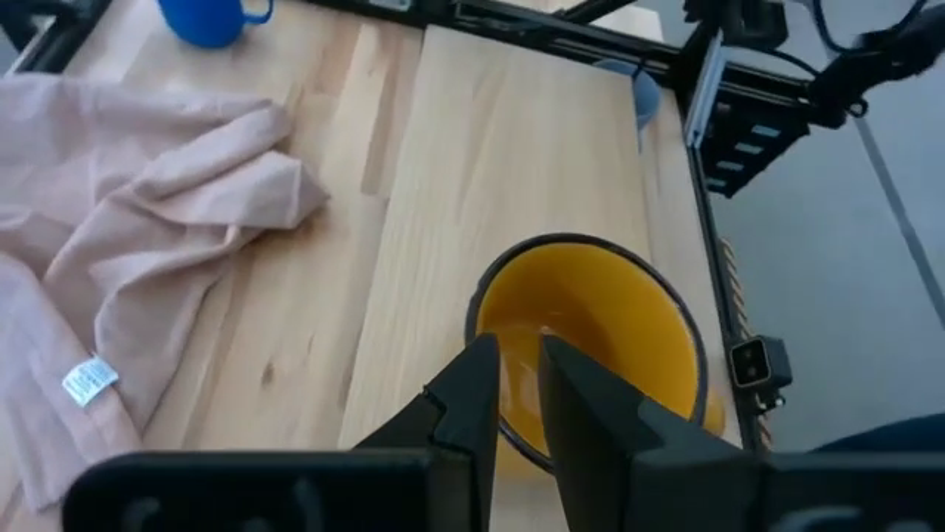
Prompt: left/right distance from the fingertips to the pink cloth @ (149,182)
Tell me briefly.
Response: Something like 29.5 centimetres left.

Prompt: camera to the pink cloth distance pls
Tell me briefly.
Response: Maybe 41.2 centimetres.

